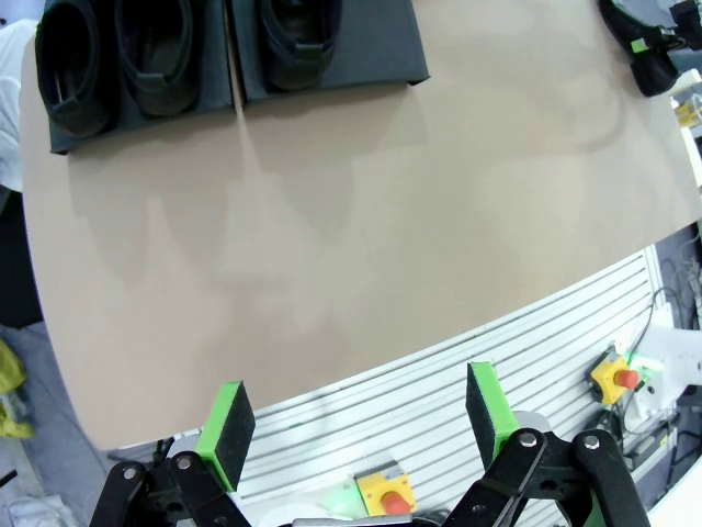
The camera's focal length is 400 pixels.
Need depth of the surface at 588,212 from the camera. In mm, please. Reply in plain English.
The surface at 588,212 appears at a camera distance of 547 millimeters.
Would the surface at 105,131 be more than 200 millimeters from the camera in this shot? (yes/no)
Yes
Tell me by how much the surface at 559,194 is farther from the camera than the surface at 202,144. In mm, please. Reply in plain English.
The depth gap between the surface at 202,144 and the farther surface at 559,194 is 109 millimeters.
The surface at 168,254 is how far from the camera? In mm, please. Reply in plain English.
From where the picture was taken, the surface at 168,254 is about 413 millimeters away.
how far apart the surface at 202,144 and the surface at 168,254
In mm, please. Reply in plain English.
The surface at 202,144 and the surface at 168,254 sit about 133 millimeters from each other.
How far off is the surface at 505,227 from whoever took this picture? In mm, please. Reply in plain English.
The surface at 505,227 has a depth from the camera of 508 millimeters.
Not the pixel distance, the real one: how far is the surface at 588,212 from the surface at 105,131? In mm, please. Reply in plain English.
The distance from the surface at 588,212 to the surface at 105,131 is 662 millimeters.
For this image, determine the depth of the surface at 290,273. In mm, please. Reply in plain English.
Along the camera's viewing axis, the surface at 290,273 is 443 millimeters out.
